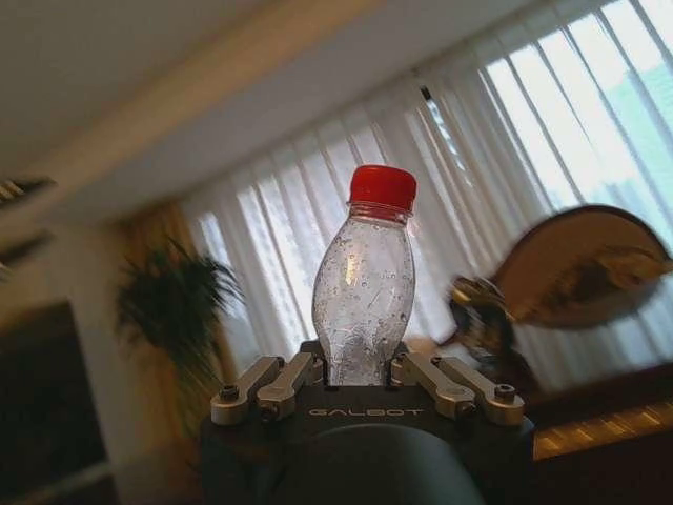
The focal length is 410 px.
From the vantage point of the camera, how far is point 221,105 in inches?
86.47

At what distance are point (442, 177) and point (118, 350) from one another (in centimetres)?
247.3

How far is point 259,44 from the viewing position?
2.058 m

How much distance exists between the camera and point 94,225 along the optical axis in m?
3.029

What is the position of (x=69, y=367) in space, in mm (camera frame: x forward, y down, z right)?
(2250, 620, -1447)

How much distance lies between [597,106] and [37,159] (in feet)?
10.909

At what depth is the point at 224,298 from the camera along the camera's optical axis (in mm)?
2614

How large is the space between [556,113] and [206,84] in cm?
203.1

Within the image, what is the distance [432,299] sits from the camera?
101.22 inches

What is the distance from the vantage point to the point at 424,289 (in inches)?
101.21

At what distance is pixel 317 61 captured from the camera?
6.976 feet

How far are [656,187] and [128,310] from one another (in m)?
2.983

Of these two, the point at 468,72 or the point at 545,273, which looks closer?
the point at 545,273

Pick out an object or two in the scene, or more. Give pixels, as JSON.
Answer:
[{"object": "clear plastic bottle", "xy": [366, 284]}]

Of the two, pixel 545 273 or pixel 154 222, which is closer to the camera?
pixel 545 273

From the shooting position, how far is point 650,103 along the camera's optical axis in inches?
89.83

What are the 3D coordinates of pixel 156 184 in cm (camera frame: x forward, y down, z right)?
(281.0, -48.6, -120.6)

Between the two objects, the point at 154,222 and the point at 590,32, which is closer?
the point at 590,32
